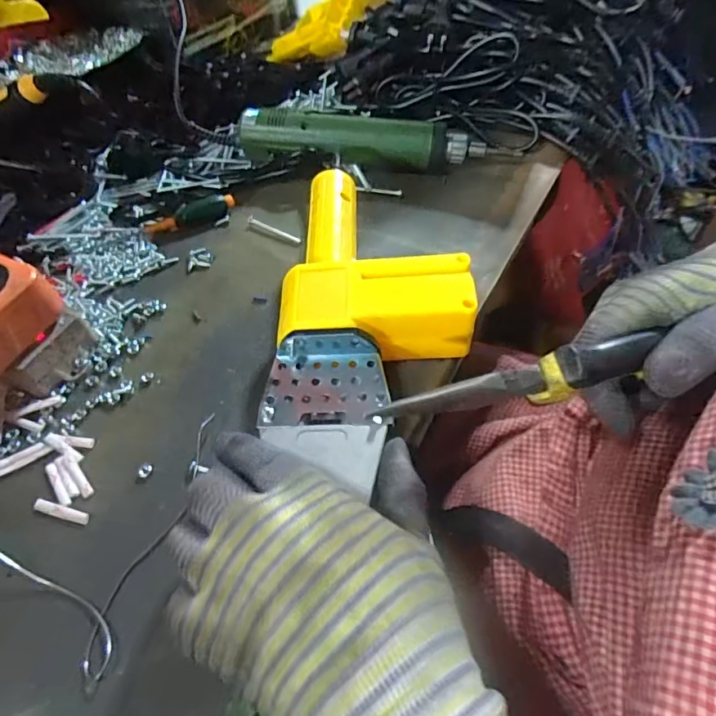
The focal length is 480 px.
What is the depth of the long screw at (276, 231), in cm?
39.7
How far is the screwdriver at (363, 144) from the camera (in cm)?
43.1
